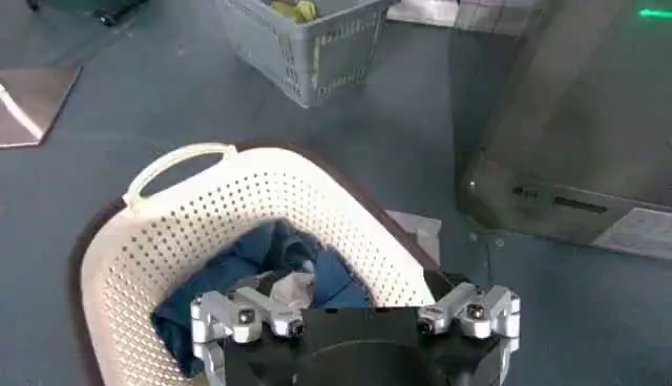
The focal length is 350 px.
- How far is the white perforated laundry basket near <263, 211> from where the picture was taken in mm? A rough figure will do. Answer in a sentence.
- It's about 534 mm away.
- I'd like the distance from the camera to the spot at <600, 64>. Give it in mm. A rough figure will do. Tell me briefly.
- Roughly 411 mm from the viewpoint.
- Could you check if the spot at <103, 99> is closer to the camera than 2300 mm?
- Yep
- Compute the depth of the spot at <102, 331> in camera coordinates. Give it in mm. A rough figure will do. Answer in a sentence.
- It's roughly 334 mm from the lens.
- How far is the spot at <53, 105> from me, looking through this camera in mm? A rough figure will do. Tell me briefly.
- Around 883 mm.
